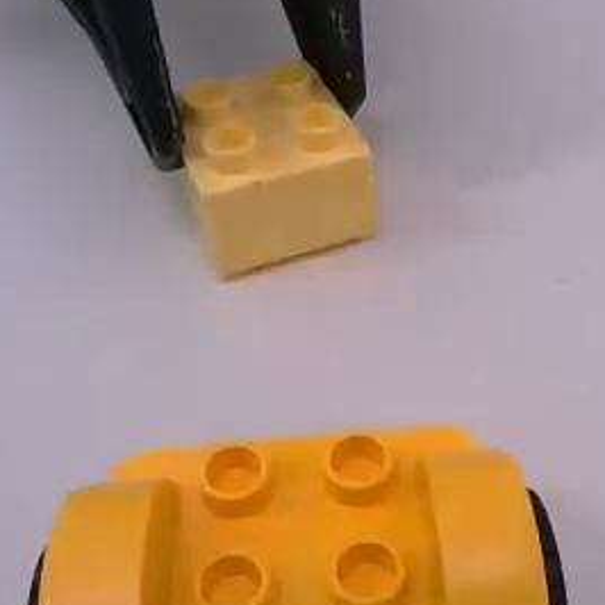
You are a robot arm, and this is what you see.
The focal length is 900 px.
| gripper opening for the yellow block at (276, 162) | 3.2 cm. |
